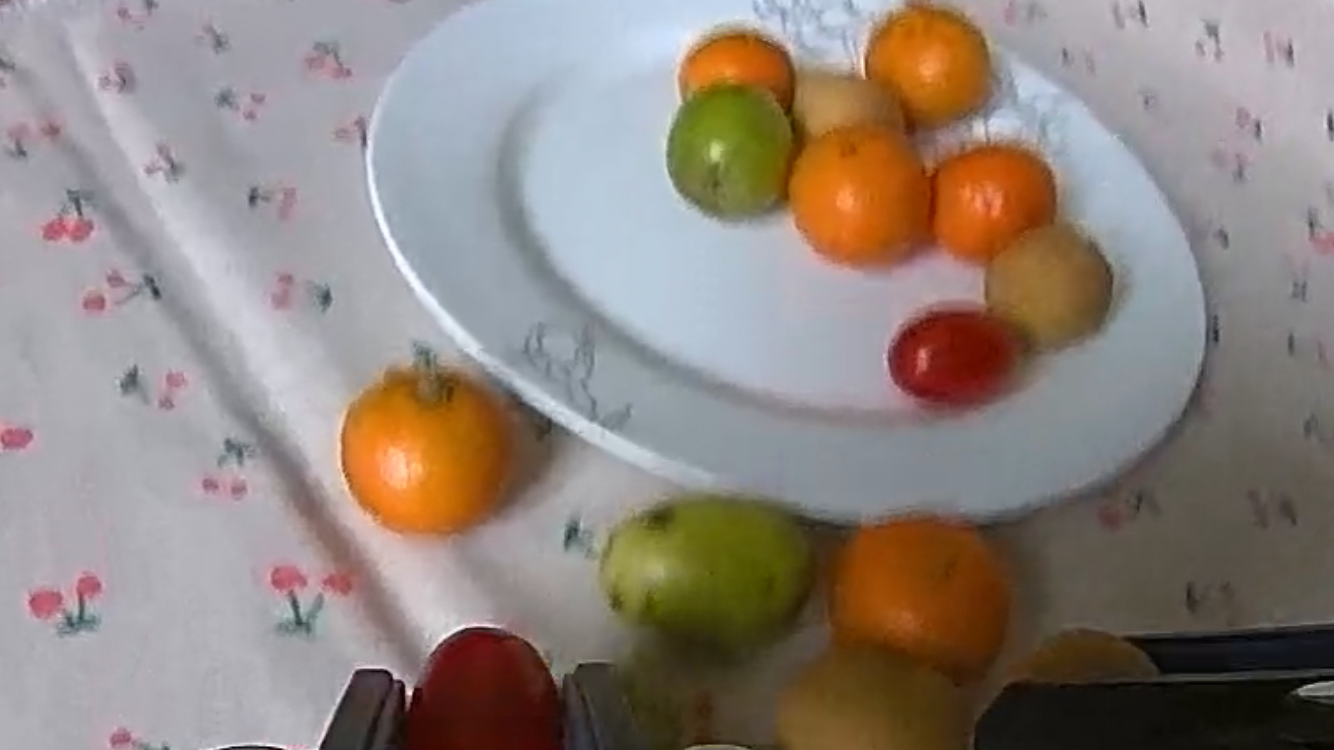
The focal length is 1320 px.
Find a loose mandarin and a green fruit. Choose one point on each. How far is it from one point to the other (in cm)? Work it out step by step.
Loose mandarin: pixel (429, 448), depth ≈ 23.0 cm
Green fruit: pixel (708, 568), depth ≈ 21.7 cm
Gap across the image ≈ 5.1 cm
Depth gap = 23.0 - 21.7 = 1.3 cm
Distance = √(gap across the image² + depth gap²) = √(5.1² + 1.3²) = 5.3 cm
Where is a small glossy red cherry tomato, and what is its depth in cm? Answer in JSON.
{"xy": [487, 736], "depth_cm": 14.0}
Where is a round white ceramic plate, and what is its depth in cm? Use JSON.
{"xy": [478, 223], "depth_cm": 28.9}
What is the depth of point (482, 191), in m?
0.299
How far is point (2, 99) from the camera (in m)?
0.326
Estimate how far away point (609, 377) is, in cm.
25.6
